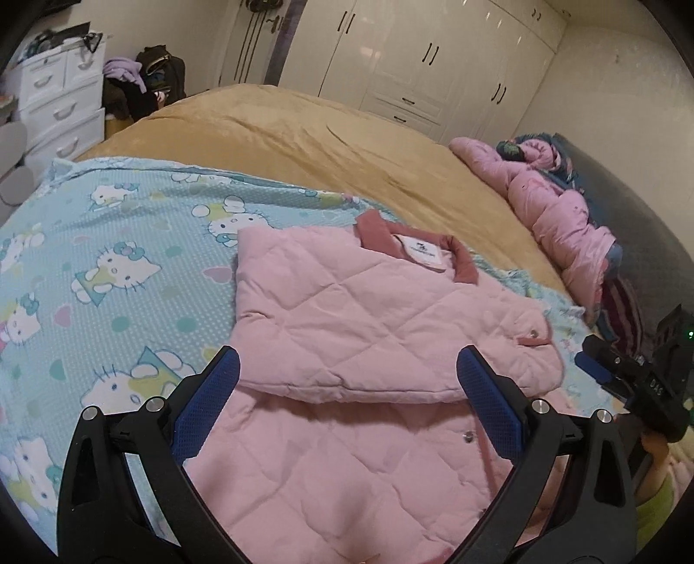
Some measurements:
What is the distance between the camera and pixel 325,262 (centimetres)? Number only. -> 27.9
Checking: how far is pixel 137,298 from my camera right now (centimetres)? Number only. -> 23.0
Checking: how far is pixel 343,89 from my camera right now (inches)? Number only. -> 78.2
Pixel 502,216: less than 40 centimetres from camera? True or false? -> False.
